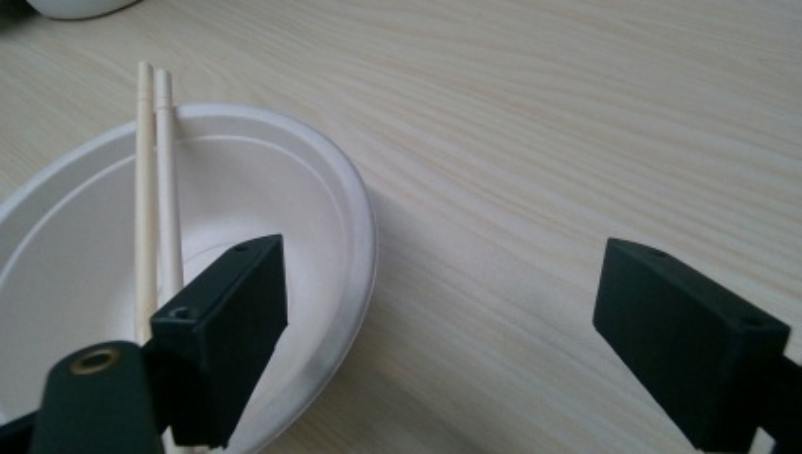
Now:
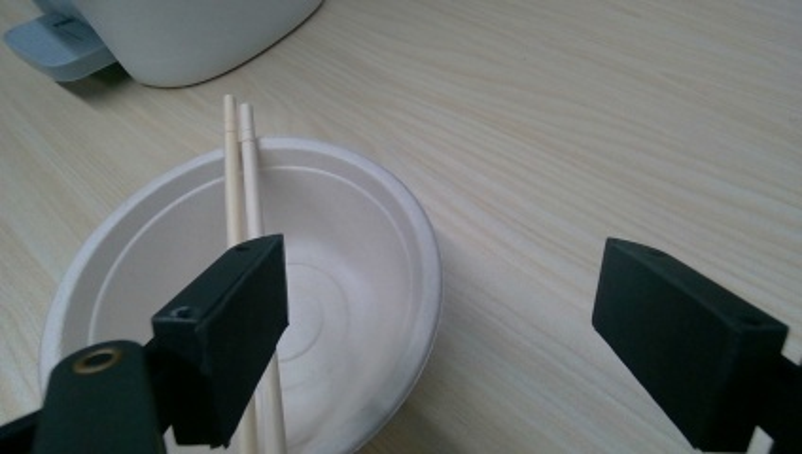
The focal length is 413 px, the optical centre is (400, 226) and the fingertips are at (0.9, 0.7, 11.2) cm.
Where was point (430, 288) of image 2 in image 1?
[362, 252]
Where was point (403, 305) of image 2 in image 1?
[337, 272]
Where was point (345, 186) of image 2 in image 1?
[277, 153]
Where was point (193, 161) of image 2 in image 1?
[104, 136]
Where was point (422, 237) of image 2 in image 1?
[353, 199]
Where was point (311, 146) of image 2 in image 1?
[238, 112]
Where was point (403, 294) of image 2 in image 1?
[338, 261]
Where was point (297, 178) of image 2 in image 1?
[225, 148]
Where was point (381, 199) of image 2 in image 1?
[311, 162]
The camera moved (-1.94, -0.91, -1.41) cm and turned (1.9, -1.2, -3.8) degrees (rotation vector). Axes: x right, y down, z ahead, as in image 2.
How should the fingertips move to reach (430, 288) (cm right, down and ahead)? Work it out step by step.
In image 1: (362, 252)
Lens distortion: small
With the camera's turn undone = (362, 252) rotated by (-1.9, 1.2, 3.8) degrees = (369, 263)
Disparity in x = 369 - 430 = -61 px
Pixels from centre = 369 - 400 = -31 px
Depth = (focal length × move right - pixels from centre × move ahead) / disparity = (413 × (-1.94) - (-31) × (-1.41)) / (-61) = (-801.22 - 43.71) / (-61) = -844.93 / (-61) = 13.9 cm
Right of the camera = (x - centre x) × depth / focal length = (430 - 400) × 13.9 / 413 = 1.0 cm
Down from the camera = (y - centre y) × depth / focal length = (288 - 226) × 13.9 / 413 = 2.1 cm
From the fingertips = (right, down, depth) - fingertips = (1.0, 2.1, 13.9) - (0.9, 0.7, 11.2) = (0.1, 1.4, 2.7) cm
If I closed now, would that point be between the fingertips? no
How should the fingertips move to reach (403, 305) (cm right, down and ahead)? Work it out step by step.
In image 1: (337, 272)
Lens distortion: small
With the camera's turn undone = (337, 272) rotated by (-1.9, 1.2, 3.8) degrees = (342, 282)
Disparity in x = 342 - 403 = -61 px
Pixels from centre = 342 - 400 = -58 px
Depth = (focal length × move right - pixels from centre × move ahead) / disparity = (413 × (-1.94) - (-58) × (-1.41)) / (-61) = (-801.22 - 81.78) / (-61) = -883 / (-61) = 14.5 cm
Right of the camera = (x - centre x) × depth / focal length = (403 - 400) × 14.5 / 413 = 0.1 cm
Down from the camera = (y - centre y) × depth / focal length = (305 - 226) × 14.5 / 413 = 2.8 cm
From the fingertips = (right, down, depth) - fingertips = (0.1, 2.8, 14.5) - (0.9, 0.7, 11.2) = (-0.8, 2.1, 3.3) cm
If I closed now, would that point be between the fingertips? no
